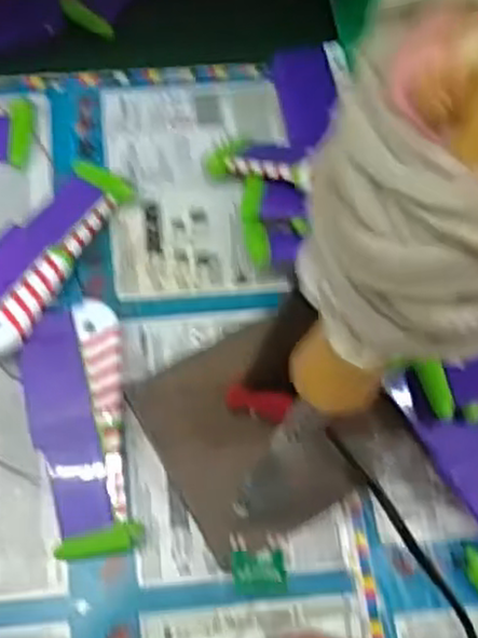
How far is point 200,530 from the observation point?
369mm

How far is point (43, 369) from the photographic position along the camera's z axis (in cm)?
37.5

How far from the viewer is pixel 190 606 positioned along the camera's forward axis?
0.358 meters

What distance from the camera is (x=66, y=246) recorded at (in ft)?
1.292

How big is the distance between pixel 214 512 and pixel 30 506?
3.51 inches

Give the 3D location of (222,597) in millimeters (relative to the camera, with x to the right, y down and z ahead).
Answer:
(-8, 131, 361)

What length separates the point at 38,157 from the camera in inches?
16.86

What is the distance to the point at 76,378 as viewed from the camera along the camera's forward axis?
371 mm

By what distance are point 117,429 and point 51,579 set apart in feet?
0.252

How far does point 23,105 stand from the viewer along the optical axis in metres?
0.432

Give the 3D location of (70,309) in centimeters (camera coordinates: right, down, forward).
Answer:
(-8.5, -0.5, 38.2)

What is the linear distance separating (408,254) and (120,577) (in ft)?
0.873

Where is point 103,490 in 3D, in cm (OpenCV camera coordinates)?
(-6.5, 8.2, 36.0)

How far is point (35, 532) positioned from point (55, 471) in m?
0.031

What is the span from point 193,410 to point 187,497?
4.2 centimetres

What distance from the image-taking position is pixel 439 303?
15.0 cm

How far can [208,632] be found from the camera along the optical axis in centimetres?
35.6

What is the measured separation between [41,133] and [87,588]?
0.253 metres
